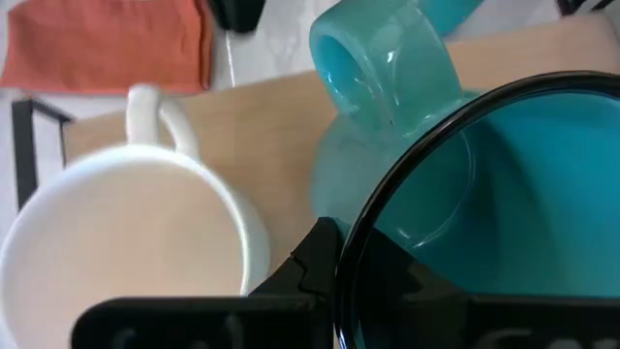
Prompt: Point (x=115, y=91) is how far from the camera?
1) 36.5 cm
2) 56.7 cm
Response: 1

